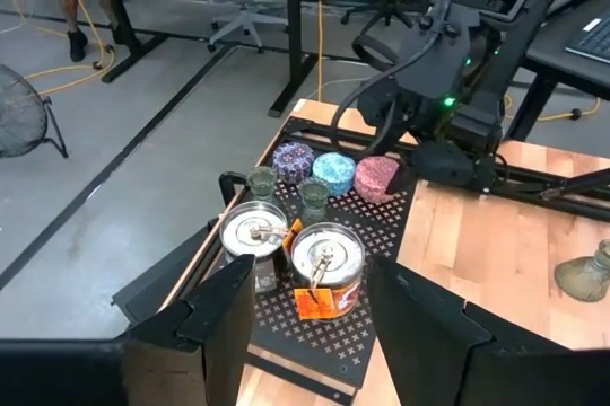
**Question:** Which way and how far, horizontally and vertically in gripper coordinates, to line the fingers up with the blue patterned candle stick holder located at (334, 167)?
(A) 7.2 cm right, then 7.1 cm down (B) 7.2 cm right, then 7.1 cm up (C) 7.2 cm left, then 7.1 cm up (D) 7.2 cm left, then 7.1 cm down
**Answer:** (A) 7.2 cm right, then 7.1 cm down

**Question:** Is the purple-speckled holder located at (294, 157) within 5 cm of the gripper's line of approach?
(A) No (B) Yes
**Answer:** (A) No

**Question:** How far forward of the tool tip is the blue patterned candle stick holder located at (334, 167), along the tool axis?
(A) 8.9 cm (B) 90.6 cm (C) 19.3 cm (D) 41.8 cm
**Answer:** (D) 41.8 cm

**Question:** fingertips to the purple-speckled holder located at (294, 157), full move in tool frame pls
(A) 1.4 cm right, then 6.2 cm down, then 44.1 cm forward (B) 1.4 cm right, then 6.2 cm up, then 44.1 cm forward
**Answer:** (A) 1.4 cm right, then 6.2 cm down, then 44.1 cm forward

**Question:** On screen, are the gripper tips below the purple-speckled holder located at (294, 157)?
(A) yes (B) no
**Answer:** (A) yes

